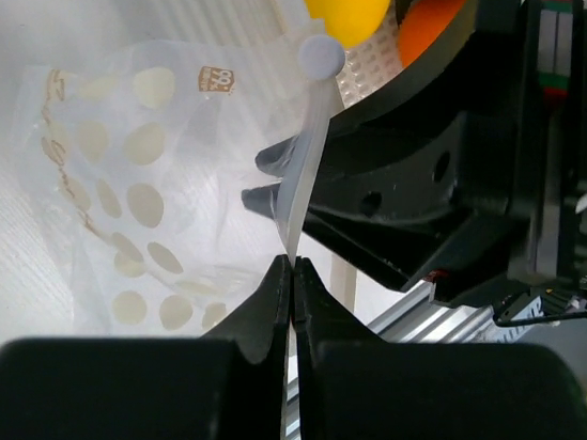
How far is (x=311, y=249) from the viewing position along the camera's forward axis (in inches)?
14.00

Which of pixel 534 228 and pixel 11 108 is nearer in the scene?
pixel 534 228

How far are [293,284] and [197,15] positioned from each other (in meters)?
0.241

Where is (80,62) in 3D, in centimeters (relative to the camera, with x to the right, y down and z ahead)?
(-13.5, -10.0, 26.3)

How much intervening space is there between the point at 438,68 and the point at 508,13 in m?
0.022

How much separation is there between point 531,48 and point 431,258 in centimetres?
6.0

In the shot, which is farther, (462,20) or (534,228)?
(462,20)

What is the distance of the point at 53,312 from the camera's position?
297mm

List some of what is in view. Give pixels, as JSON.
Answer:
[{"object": "zipper", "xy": [305, 163]}]

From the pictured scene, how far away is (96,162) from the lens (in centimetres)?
26.6

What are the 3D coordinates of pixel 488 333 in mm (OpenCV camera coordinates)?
(234, 137, 498)

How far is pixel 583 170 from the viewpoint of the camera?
0.083 m

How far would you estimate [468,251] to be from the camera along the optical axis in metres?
0.107

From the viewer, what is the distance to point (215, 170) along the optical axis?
263 millimetres

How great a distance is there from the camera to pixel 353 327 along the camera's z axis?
83 mm

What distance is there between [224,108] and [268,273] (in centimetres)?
16.4

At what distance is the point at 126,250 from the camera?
0.286m

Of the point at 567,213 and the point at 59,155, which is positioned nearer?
the point at 567,213
